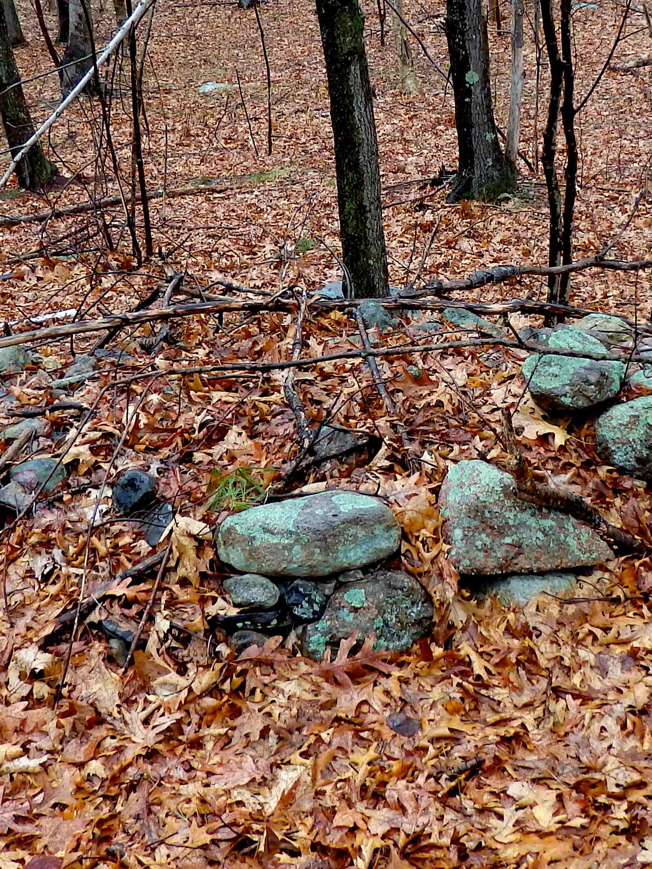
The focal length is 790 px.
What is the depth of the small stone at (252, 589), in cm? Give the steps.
Opposite edges: (223, 588), (281, 593)
Actual size ≈ 28.4 cm
Size in pixels = √((281 − 223)² + (593 − 588)²) = 58 px
Distance = focal length × actual size / size in pixels = 790 × 28.4 / 58 = 386.8 cm
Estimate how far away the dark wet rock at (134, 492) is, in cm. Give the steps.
Opposite edges: (130, 468), (130, 514)
Actual size ≈ 25.0 cm
Size in pixels = 514 − 468 = 46 px
Distance = focal length × actual size / size in pixels = 790 × 25.0 / 46 = 429.3 cm
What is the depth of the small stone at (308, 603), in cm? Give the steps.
Opposite edges: (303, 579), (303, 622)
Actual size ≈ 21.1 cm
Size in pixels = 622 − 579 = 43 px
Distance = focal length × actual size / size in pixels = 790 × 21.1 / 43 = 387.7 cm
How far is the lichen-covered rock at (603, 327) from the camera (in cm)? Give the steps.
Opposite edges: (585, 316), (631, 341)
Actual size ≈ 34.5 cm
Size in pixels = √((631 − 585)² + (341 − 316)²) = 52 px
Distance = focal length × actual size / size in pixels = 790 × 34.5 / 52 = 524.1 cm
